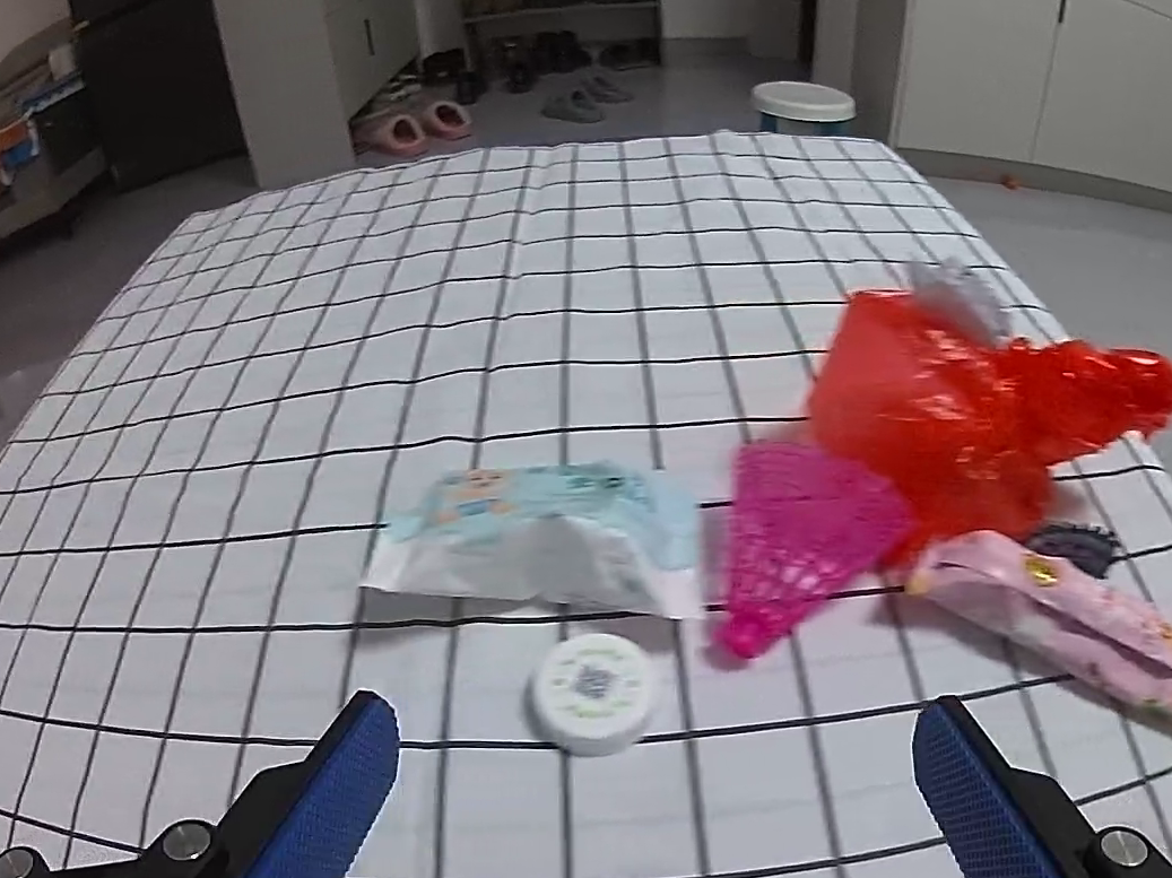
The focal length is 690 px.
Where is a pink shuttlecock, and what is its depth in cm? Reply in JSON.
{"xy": [810, 516], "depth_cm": 22.3}
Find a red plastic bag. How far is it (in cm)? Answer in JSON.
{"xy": [968, 425], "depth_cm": 21.0}
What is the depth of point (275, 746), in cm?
20.2
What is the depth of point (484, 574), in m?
0.218
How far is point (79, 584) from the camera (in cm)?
24.5
